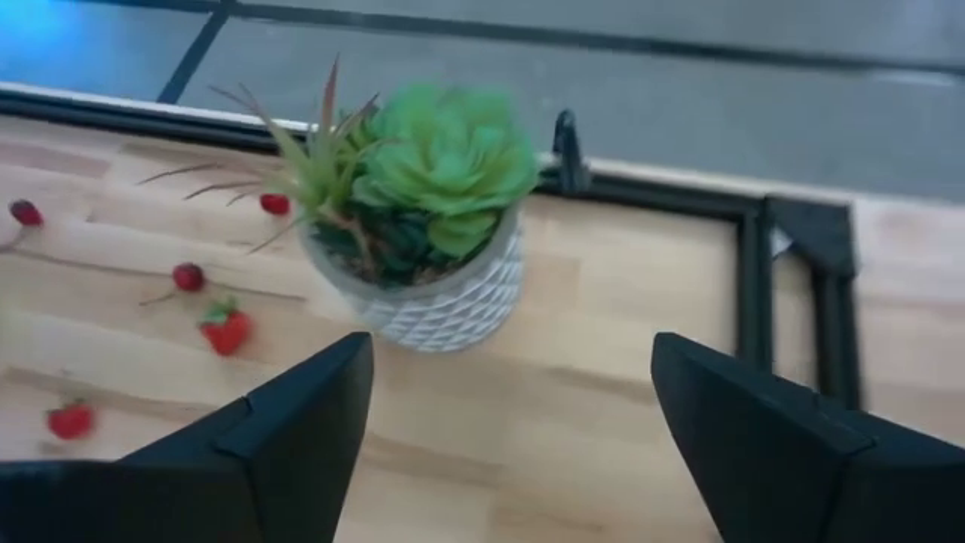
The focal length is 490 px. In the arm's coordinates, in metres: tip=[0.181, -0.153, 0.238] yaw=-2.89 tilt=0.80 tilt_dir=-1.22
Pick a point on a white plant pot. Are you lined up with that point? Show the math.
White plant pot: pixel (441, 315)
Where the gripper would land if it went straight down: (531, 450)
Gap right in the image ~ -0.048 m
Gap up in the image ~ 0.065 m
Image right, in the arm's axes = (cos(yaw), sin(yaw)) = (cos(-2.89), sin(-2.89)) = (-0.969, -0.249)
Image up, in the arm's axes = (-sin(yaw), cos(yaw)) = (0.249, -0.969)
Move = gap right * image right + gap up * image up = -0.048 * (-0.969, -0.249) + 0.065 * (0.249, -0.969) = (0.063, -0.051) m
New position = tip + move = (0.181, -0.153) + (0.063, -0.051) = (0.244, -0.204) m
Distance to move = sqrt(0.063**2 + (-0.051)**2) = 0.081 m
Lined up (within 0.02 m)? 0.081 >= 0.02, so no
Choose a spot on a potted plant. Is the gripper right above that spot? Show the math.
Potted plant: pixel (407, 178)
Where the gripper would land if it went straight down: (531, 450)
Gap right in the image ~ -0.055 m
Gap up in the image ~ 0.112 m
Image right, in the arm's axes = (cos(yaw), sin(yaw)) = (cos(-2.89), sin(-2.89)) = (-0.969, -0.249)
Image up, in the arm's axes = (-sin(yaw), cos(yaw)) = (0.249, -0.969)
Move = gap right * image right + gap up * image up = -0.055 * (-0.969, -0.249) + 0.112 * (0.249, -0.969) = (0.081, -0.095) m
New position = tip + move = (0.181, -0.153) + (0.081, -0.095) = (0.262, -0.248) m
Distance to move = sqrt(0.081**2 + (-0.095)**2) = 0.125 m
Lined up (within 0.02 m)? 0.125 >= 0.02, so no
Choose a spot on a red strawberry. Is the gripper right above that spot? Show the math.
Red strawberry: pixel (226, 325)
Where the gripper would land if it went straight down: (531, 450)
Gap right in the image ~ -0.220 m
Gap up in the image ~ 0.084 m
Image right, in the arm's axes = (cos(yaw), sin(yaw)) = (cos(-2.89), sin(-2.89)) = (-0.969, -0.249)
Image up, in the arm's axes = (-sin(yaw), cos(yaw)) = (0.249, -0.969)
Move = gap right * image right + gap up * image up = -0.220 * (-0.969, -0.249) + 0.084 * (0.249, -0.969) = (0.234, -0.027) m
New position = tip + move = (0.181, -0.153) + (0.234, -0.027) = (0.415, -0.180) m
Distance to move = sqrt(0.234**2 + (-0.027)**2) = 0.236 m
Lined up (within 0.02 m)? 0.236 >= 0.02, so no
